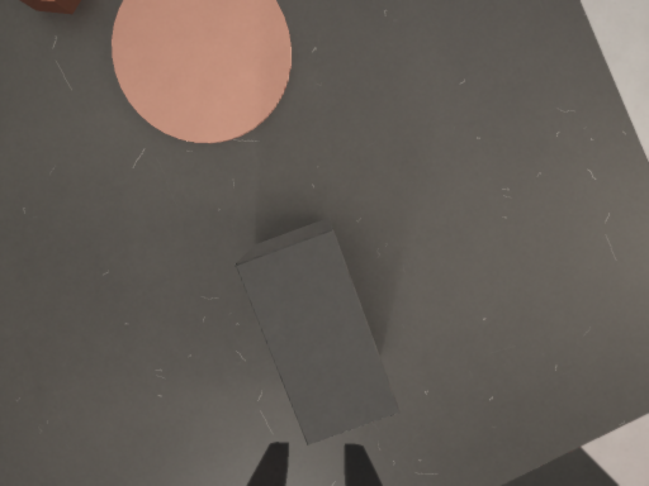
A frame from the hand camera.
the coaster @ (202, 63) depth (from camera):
0.24 m.
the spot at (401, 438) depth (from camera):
0.27 m.
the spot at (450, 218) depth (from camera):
0.25 m.
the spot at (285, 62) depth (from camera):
0.24 m.
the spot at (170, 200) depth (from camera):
0.25 m.
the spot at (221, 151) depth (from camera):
0.25 m.
